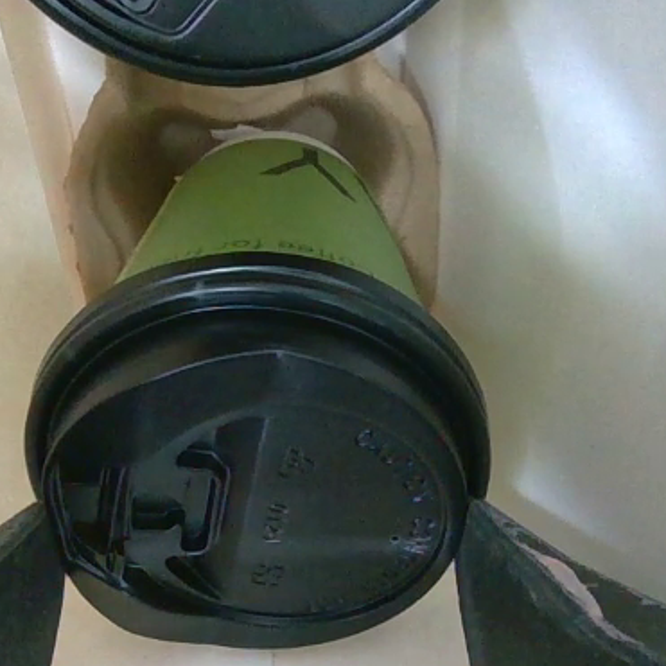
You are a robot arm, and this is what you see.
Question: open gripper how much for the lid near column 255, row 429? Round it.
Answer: 0.08 m

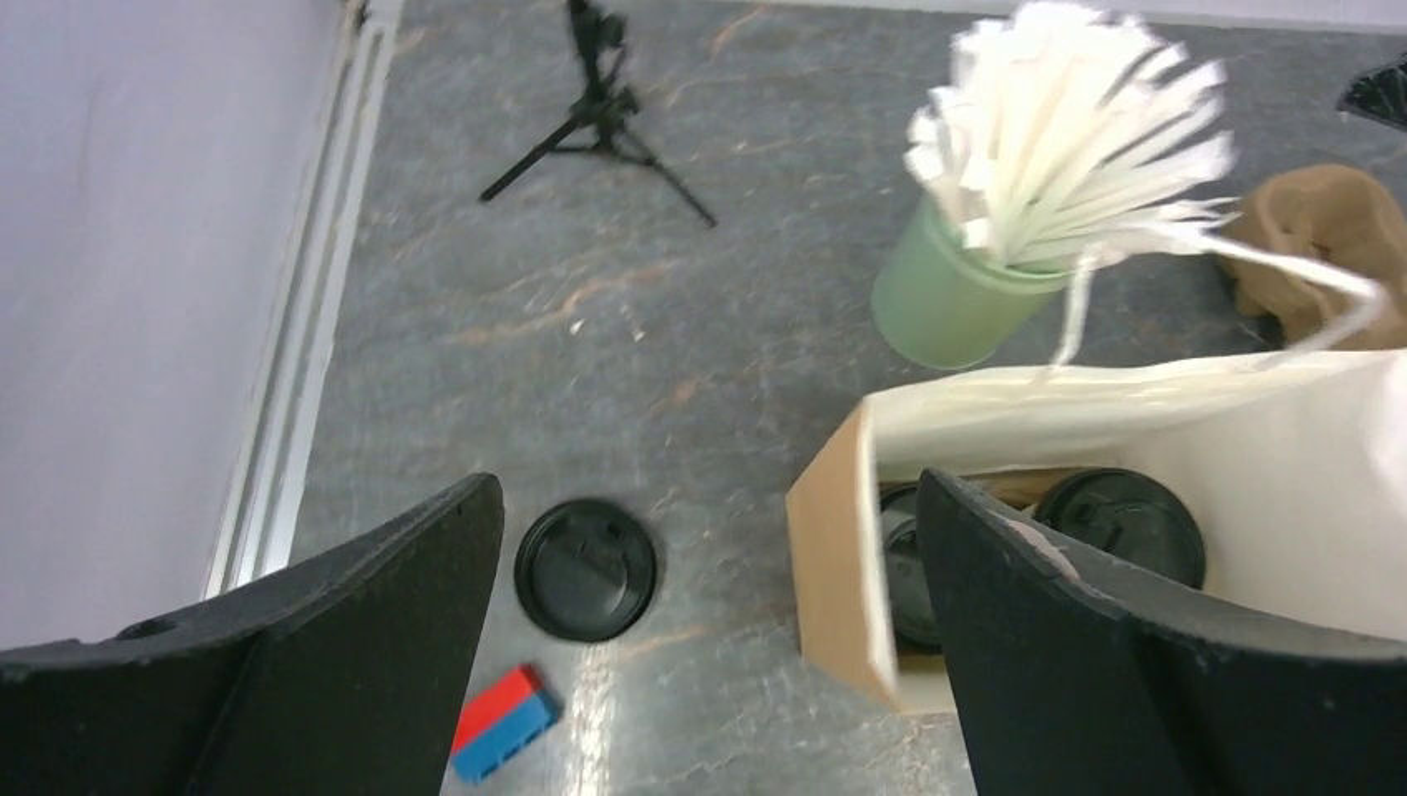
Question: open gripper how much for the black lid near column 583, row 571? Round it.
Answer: 0.09 m

